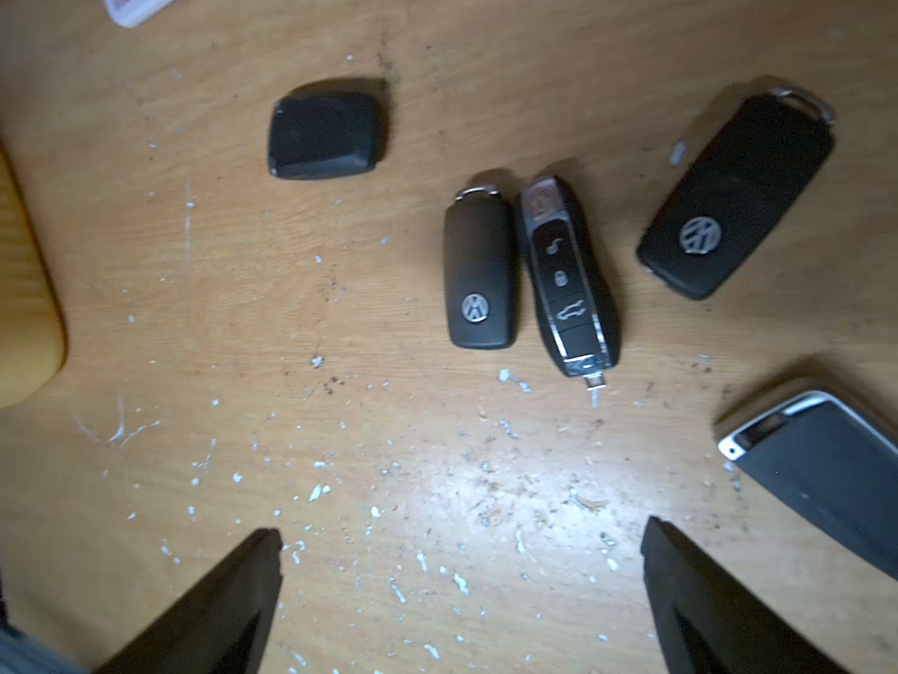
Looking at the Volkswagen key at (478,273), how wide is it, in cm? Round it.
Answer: 3 cm
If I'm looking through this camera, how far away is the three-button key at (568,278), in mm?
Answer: 152 mm
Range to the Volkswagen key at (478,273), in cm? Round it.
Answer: 17 cm
